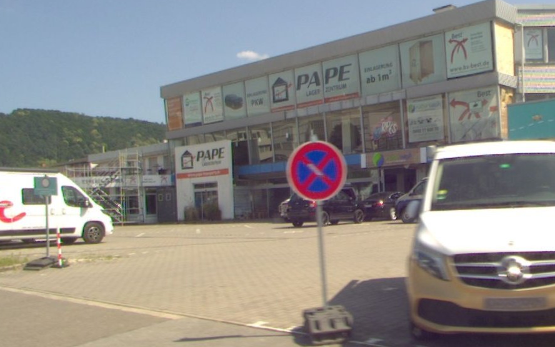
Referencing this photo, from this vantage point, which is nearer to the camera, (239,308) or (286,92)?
(239,308)

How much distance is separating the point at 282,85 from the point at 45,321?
35515 millimetres

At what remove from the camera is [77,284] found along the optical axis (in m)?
11.4

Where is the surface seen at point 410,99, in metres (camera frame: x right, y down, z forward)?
(7.77, -4.12, 35.18)

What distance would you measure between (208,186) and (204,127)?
4.66 m

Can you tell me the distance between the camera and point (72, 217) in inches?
868

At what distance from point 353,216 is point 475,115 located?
9157mm

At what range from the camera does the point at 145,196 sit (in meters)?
52.4

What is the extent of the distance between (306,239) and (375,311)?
1168cm

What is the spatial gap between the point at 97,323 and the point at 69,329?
13.7 inches

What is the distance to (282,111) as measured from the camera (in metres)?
43.0

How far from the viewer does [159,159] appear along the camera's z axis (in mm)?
58166

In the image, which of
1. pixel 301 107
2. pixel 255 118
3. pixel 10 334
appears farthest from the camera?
pixel 255 118

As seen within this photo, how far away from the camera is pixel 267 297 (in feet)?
29.3

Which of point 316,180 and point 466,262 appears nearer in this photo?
point 466,262

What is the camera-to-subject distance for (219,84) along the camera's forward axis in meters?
47.9

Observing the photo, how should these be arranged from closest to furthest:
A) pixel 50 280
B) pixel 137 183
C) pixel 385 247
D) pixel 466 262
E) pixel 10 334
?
pixel 466 262
pixel 10 334
pixel 50 280
pixel 385 247
pixel 137 183

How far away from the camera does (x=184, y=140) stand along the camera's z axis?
178 ft

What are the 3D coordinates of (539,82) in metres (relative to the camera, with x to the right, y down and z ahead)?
(14.30, -4.87, 32.23)

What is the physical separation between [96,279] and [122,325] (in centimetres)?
451

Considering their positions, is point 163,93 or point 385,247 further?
point 163,93

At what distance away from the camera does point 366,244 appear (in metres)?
16.3

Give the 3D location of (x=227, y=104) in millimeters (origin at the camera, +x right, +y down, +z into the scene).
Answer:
(-3541, -4975, 47517)
